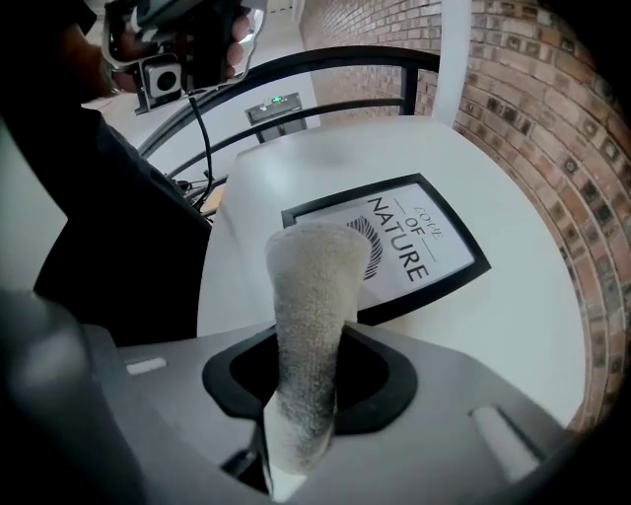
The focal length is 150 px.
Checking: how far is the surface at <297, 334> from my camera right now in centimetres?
about 7.3 centimetres

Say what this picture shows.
A gripper holds a fuzzy grey-white object over a white table with a black-framed print on it, while a person in dark clothing stands at the left.

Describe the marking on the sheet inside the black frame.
It has dark lettering that includes the words "OF NATURE" beside a dark striped design on a white background.

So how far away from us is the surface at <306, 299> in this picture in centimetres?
about 8.0 centimetres

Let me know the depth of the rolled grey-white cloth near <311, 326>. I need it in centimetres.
about 7.5 centimetres

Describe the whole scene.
A wide-angle view looks past a grey gripper holding a fuzzy, pale grey object toward a white table with a framed print lying on it. A person in dark clothes stands on the left with a hand on a device at the top of the view. Behind the table are a black curved railing and a brick wall.

